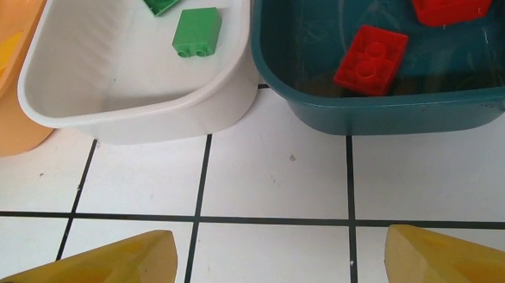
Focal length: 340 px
Prompt: After exchanging the two side halves of this picture, would the right half contain the part of the white tub at (103, 74)?
1: yes
2: no
Response: 1

Prompt: To push the white tub at (103, 74) off the nearer of the photo's left and right edges, which side of it do I poke, right or left?
1: left
2: right
Response: 2

Prompt: If the gripper moved left, as seen from its wrist camera, would that carry it toward the green lego at (197, 32)?
1: yes
2: no
Response: 1

